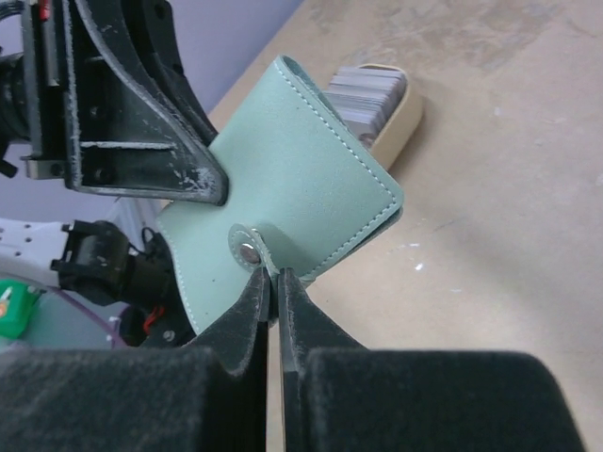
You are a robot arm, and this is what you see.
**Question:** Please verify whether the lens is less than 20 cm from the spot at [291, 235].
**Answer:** yes

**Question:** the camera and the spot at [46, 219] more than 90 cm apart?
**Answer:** no

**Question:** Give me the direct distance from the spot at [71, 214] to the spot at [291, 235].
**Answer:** 72.9 cm

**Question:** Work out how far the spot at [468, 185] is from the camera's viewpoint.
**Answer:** 36.1 cm

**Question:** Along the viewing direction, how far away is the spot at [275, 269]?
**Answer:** 14.1 cm

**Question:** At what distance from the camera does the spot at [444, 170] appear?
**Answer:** 38.1 cm

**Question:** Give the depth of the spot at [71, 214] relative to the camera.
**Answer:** 74.2 cm

